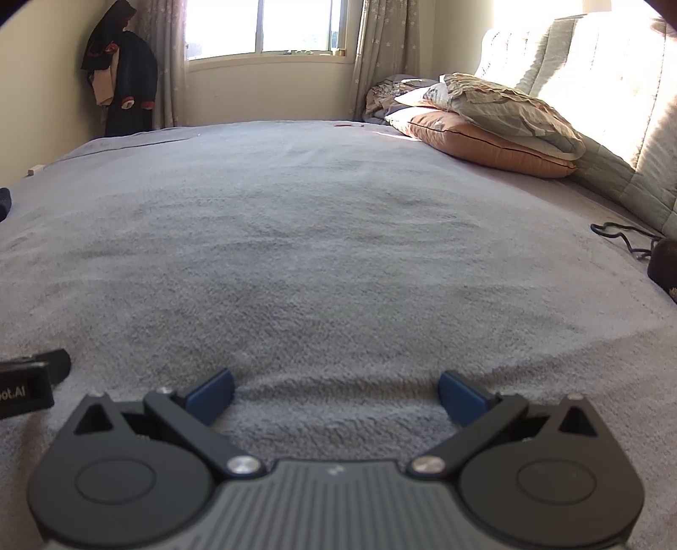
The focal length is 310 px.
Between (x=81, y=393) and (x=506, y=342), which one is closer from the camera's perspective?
(x=81, y=393)

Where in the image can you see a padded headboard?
[614,106]

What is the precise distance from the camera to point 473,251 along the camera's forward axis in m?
0.26

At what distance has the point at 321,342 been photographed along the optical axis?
16.3 cm

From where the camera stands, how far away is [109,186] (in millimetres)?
433

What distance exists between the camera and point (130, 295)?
190 mm

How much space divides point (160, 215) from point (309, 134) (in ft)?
2.34

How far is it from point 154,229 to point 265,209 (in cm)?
12.0

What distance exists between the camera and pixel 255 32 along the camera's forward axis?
1774 mm

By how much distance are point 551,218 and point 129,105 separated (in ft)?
8.12

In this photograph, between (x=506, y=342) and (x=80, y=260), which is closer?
(x=506, y=342)

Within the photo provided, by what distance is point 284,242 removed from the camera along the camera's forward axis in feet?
0.85

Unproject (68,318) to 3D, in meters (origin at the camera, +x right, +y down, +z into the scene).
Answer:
(-0.187, 0.015, 0.161)

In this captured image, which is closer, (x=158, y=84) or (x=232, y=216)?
(x=232, y=216)

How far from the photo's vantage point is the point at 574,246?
297mm

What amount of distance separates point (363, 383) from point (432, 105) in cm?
94.7

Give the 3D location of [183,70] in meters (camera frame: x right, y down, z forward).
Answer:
(-1.163, -1.730, 1.723)

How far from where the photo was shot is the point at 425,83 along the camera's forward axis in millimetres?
1499

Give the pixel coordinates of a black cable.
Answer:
[626, 237]
